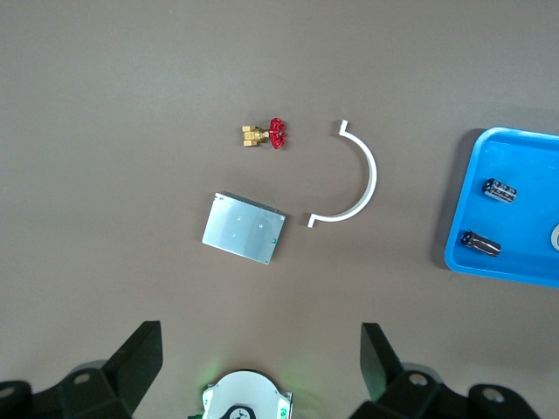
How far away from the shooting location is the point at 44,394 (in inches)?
4.15

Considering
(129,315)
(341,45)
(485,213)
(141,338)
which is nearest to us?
(141,338)

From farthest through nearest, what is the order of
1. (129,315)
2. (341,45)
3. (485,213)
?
(129,315) > (485,213) > (341,45)

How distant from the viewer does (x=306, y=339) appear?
0.70 meters

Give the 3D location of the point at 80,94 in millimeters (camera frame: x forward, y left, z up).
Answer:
(606, 364, 214)

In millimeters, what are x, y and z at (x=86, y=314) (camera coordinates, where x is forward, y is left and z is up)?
(709, 415, -214)

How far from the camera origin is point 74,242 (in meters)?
0.67

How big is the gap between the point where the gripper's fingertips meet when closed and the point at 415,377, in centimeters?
8.0

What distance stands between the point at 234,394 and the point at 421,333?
398 mm

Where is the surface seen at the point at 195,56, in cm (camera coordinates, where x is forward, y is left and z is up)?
(58.2, 15.1, 27.2)

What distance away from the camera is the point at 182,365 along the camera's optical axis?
0.73 meters

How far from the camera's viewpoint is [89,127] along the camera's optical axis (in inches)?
24.37

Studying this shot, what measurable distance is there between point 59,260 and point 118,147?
0.27 m

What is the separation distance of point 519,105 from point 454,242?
0.847ft

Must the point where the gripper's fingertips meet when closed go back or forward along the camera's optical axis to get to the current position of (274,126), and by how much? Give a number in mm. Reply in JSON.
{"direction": "forward", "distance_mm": 400}

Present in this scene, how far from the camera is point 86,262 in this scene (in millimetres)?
681

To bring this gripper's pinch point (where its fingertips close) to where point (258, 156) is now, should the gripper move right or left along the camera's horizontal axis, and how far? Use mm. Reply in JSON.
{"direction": "left", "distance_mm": 32}

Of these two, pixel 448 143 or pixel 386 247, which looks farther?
pixel 386 247

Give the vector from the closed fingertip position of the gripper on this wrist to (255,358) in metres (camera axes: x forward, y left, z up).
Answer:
(0.551, 0.047, -0.246)

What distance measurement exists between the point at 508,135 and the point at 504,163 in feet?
0.19

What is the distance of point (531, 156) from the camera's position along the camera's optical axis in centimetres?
59.3

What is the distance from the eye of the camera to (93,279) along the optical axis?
69.0cm

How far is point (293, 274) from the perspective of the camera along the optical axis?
66.7 cm

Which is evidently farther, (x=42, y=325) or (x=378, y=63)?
(x=42, y=325)

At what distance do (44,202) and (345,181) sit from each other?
58.1 centimetres

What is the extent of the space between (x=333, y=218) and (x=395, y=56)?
29.5 centimetres
